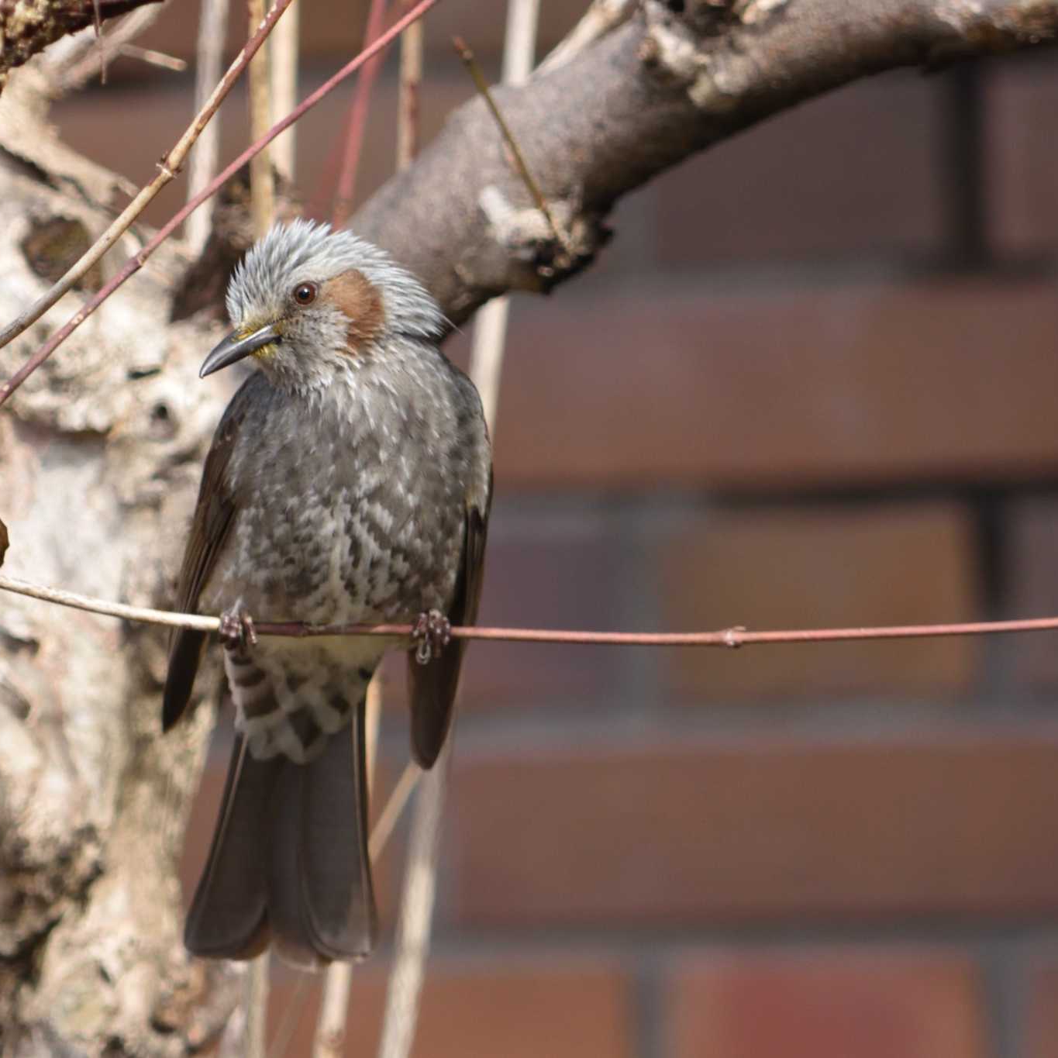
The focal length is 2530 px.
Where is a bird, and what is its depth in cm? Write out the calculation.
Position in the image: (321, 551)
Endpoints: (283, 957), (360, 240)
Size in pixels = sqrt((360 - 283)^2 + (957 - 240)^2) = 721 px
Real size ≈ 22.2 cm
Distance = focal length * real size / size in pixels = 2530 * 22.2 / 721 = 77.9 cm
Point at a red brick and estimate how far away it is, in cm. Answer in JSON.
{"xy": [778, 832], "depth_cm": 94.8}
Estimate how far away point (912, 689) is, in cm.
94.3
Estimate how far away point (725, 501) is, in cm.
95.3
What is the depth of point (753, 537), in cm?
94.9
